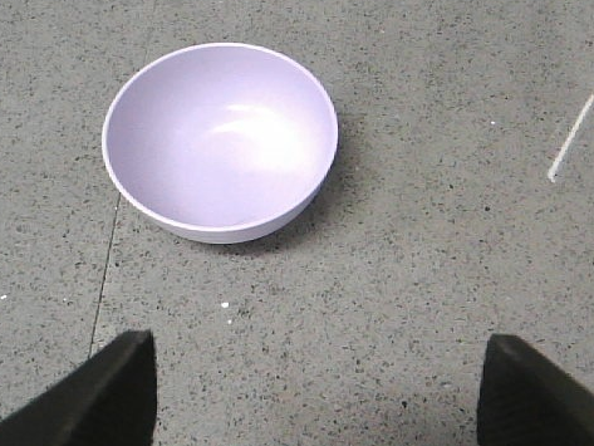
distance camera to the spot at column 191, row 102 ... 0.400 meters.
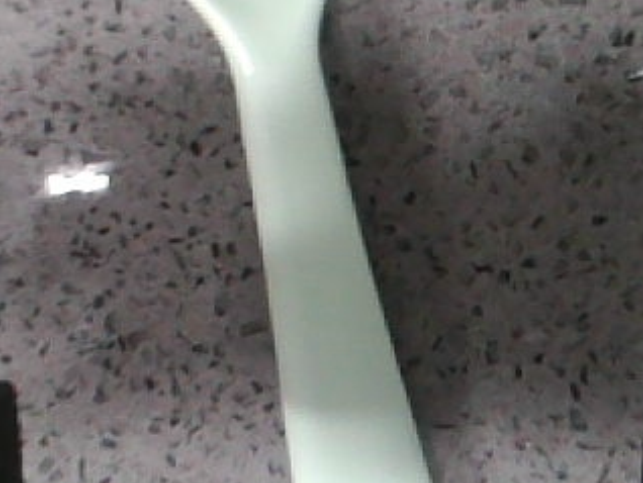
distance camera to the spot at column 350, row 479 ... 0.150 meters.
